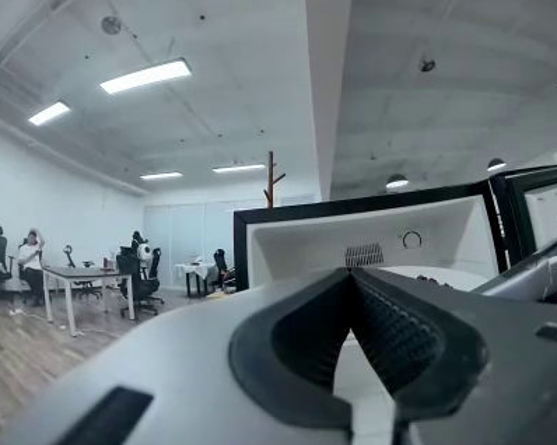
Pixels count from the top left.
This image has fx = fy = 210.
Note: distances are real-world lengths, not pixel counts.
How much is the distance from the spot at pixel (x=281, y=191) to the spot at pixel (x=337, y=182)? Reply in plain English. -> approx 1.48 m
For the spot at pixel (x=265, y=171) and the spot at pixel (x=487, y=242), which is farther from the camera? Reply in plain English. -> The spot at pixel (x=265, y=171) is farther.
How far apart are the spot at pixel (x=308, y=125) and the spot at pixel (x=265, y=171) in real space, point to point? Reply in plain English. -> My estimate is 1.68 m.
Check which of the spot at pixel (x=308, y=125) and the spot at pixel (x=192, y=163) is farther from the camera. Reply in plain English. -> I'd go with the spot at pixel (x=192, y=163).
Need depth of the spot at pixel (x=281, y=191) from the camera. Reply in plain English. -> Maybe 5.44 m.
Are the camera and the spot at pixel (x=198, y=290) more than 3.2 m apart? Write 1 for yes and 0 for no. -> 1
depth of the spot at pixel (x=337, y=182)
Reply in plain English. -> Roughly 5.33 m from the viewpoint.
